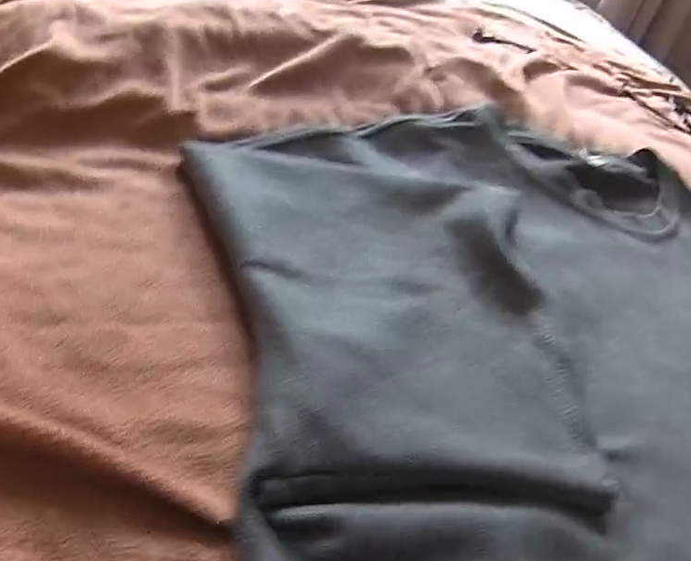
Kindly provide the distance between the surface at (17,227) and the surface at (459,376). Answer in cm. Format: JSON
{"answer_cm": 20.8}
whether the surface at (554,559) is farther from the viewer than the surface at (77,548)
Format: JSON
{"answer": true}
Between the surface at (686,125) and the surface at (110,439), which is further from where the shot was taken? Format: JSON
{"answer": "surface at (686,125)"}
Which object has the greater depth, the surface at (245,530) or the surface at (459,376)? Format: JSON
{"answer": "surface at (459,376)"}
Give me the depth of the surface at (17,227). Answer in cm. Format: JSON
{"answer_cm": 23.8}
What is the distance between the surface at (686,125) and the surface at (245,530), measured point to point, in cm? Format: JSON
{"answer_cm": 76.8}
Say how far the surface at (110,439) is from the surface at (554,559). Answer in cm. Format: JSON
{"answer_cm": 15.3}
